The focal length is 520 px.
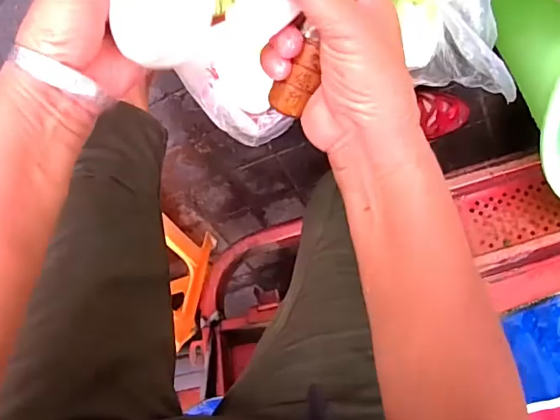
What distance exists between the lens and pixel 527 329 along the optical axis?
2.356 ft

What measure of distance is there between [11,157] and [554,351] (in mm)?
734

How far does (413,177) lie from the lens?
264 mm

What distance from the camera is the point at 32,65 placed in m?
0.23

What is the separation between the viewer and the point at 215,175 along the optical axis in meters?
1.01

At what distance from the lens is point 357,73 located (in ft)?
0.82

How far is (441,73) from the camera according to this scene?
2.113 ft

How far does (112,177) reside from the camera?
1.601ft

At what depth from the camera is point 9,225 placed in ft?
0.71

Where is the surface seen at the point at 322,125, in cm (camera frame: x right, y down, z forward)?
(2.4, -4.6, 28.3)

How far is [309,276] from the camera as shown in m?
0.57

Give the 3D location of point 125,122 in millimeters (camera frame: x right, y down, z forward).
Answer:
(-170, -99, 554)

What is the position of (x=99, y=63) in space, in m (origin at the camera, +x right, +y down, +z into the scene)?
(-0.091, -0.079, 0.251)
